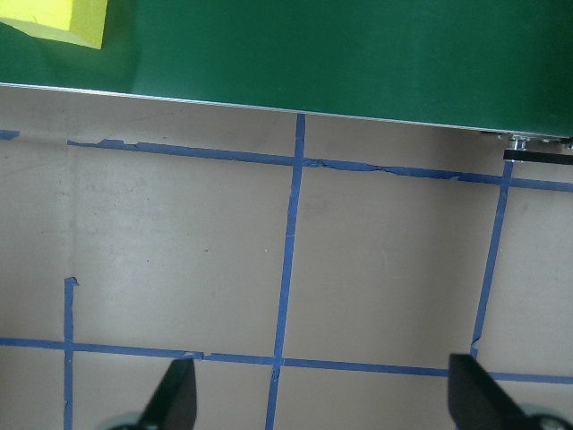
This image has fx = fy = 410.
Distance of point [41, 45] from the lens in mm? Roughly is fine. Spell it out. Three hundred sixty-nine millimetres.
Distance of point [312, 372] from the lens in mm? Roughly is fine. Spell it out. Five hundred four millimetres.
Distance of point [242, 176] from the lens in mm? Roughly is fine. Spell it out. Four hundred sixty-two millimetres.
